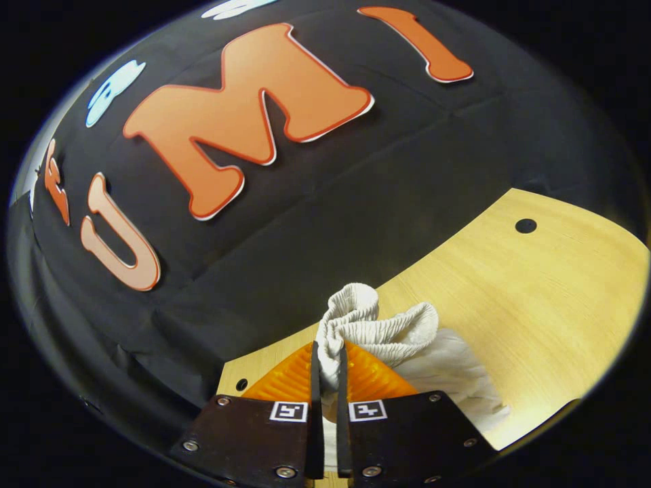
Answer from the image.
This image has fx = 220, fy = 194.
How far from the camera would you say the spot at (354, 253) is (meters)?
The spot at (354, 253) sits about 0.472 meters away.
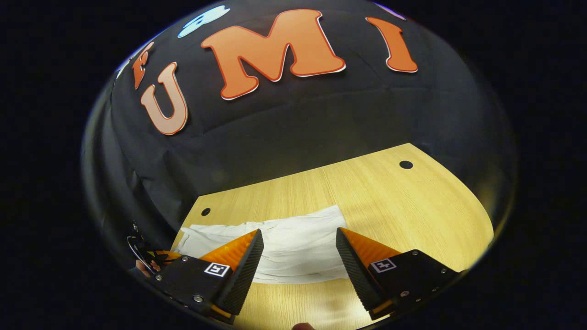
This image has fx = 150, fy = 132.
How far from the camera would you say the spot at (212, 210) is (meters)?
The spot at (212, 210) sits about 0.539 meters away.
